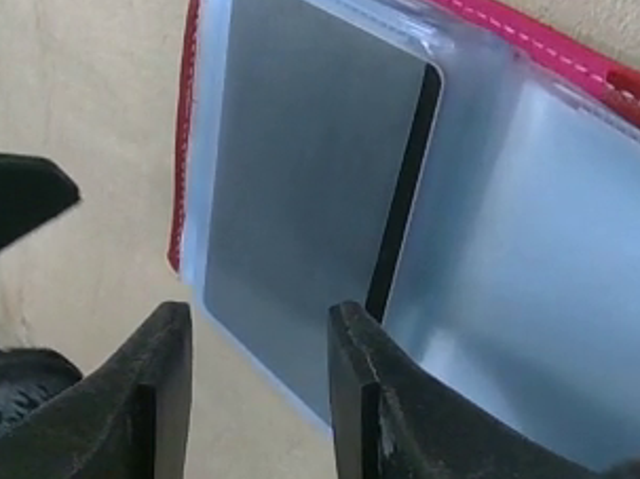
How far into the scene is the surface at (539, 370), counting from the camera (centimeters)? Roughly 13.5 centimeters.
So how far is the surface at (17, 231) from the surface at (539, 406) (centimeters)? They're about 11.5 centimeters apart.
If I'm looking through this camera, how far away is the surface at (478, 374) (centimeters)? It's 14.7 centimeters away.
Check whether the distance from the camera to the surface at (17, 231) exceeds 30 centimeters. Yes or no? No
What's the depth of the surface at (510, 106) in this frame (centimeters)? Around 12.9 centimeters.
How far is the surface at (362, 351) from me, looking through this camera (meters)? About 0.115 meters from the camera.
